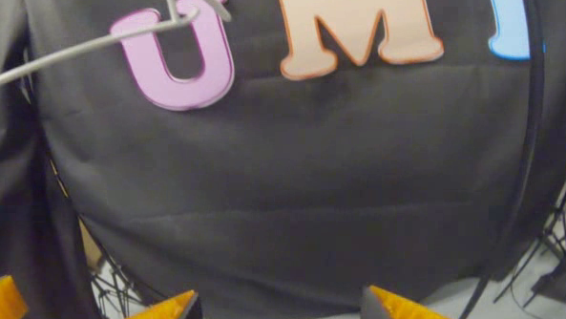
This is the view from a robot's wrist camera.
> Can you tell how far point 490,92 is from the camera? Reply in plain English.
In camera coordinates, point 490,92 has a depth of 21.8 inches.
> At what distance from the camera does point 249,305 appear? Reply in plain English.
Point 249,305 appears at a camera distance of 40.3 inches.
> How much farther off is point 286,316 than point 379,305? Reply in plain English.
With point 379,305 set to zero depth, point 286,316 sits at 38.5 inches.
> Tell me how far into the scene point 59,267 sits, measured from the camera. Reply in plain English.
Point 59,267 appears at a camera distance of 26.8 inches.
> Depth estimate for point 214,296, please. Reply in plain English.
Judging by eye, point 214,296 is 39.1 inches from the camera.
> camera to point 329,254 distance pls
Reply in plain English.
In this image, the depth of point 329,254 is roughly 31.2 inches.
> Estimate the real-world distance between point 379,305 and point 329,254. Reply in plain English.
The estimated distance from point 329,254 to point 379,305 is 28.0 inches.
